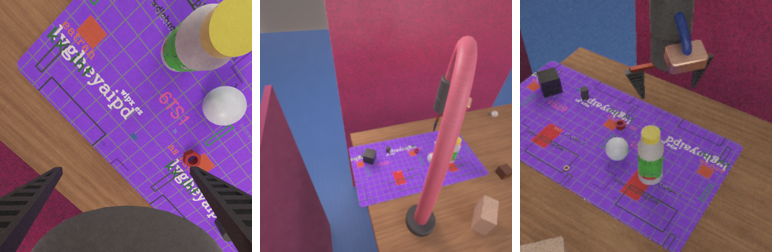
[INFO] distance from camera to the nut near <193, 162>: 9.4 inches
[INFO] the surface at <167, 109> depth from viewpoint: 8.8 inches
[INFO] est. distance the nut near <193, 162> to the bottle near <209, 37>: 6.9 inches
[INFO] viewer distance to the bottle near <209, 37>: 3.8 inches
